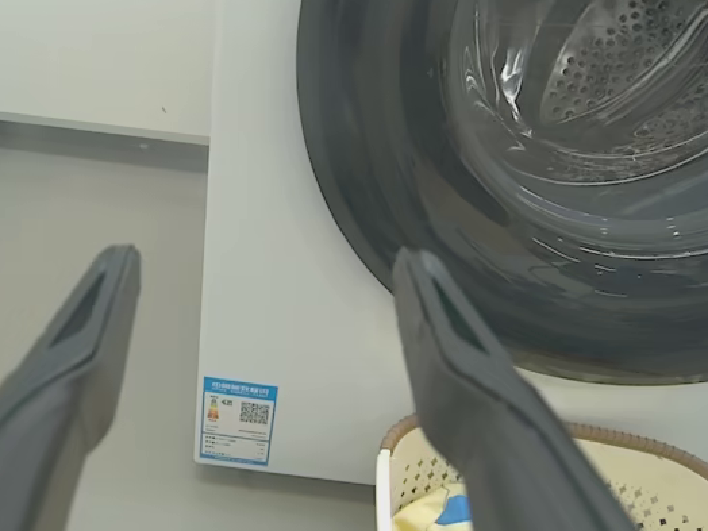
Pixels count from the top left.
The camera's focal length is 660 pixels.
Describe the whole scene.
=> A white front-loading washing machine with a large dark round door fills much of the view, and a blue and white label is stuck near its lower left corner. Below the door is a cream basket with a brown rim and some yellow, white and blue cloth-like material inside. Two grey gripper fingers reach in from the bottom of the photo.
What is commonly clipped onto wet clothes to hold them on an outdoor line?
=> Clothes pegs
Which object lies further away from the lens, the spot at pixel [122, 70] or the spot at pixel [623, 256]?
=> the spot at pixel [122, 70]
I wonder if the door at [373, 37] is further away from the camera than the spot at pixel [584, 296].
=> nope
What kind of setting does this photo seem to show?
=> A laundry area
How much is the distance from the spot at pixel [238, 257] to the door at [373, 37], in centimeters?
=> 20.4 centimetres
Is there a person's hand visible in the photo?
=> No
